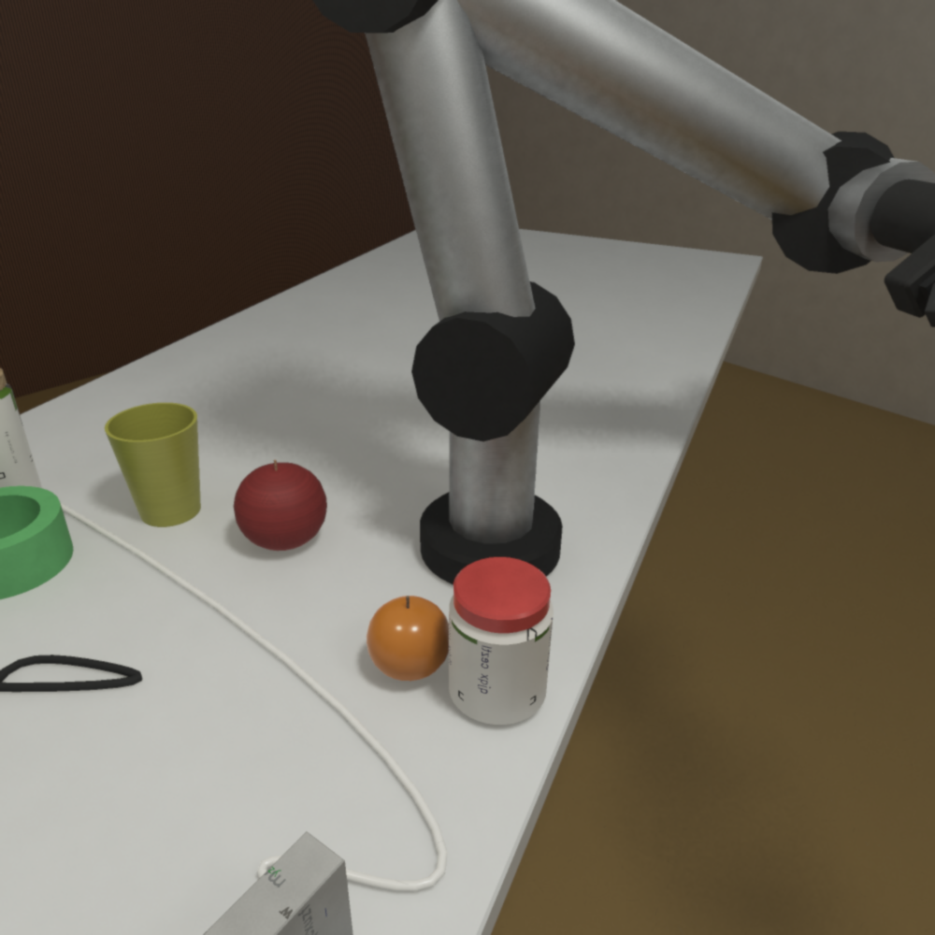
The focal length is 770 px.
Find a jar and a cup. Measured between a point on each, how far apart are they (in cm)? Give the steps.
Jar: pixel (499, 640), depth ~ 49.8 cm
Cup: pixel (159, 461), depth ~ 70.1 cm
Difference across the image ~ 32.2 cm
Depth difference = 70.1 - 49.8 = 20.3 cm
Distance = sqrt(difference across the image**2 + depth difference**2) = sqrt(32.2**2 + 20.3**2) = 38.1 cm
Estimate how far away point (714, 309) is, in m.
1.328
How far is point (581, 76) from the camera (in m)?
0.539
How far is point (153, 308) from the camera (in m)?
3.320
